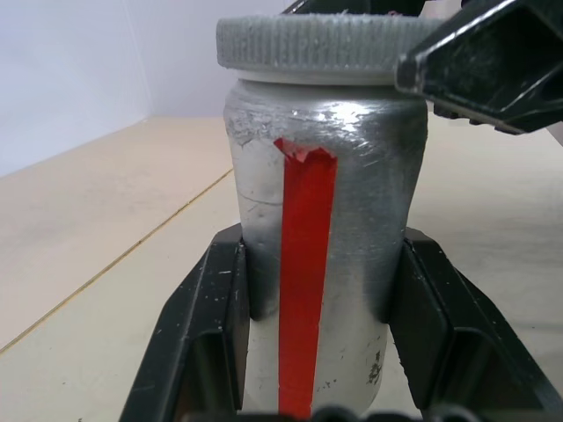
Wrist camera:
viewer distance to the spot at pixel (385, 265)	7.4 centimeters
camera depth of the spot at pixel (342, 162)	6.0 centimeters
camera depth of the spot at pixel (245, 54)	6.0 centimeters
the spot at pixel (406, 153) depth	6.4 centimeters
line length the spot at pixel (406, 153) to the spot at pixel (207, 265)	4.5 centimeters
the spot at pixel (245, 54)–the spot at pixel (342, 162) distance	2.5 centimeters
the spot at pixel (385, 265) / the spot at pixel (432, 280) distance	1.0 centimeters
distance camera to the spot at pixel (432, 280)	6.6 centimeters
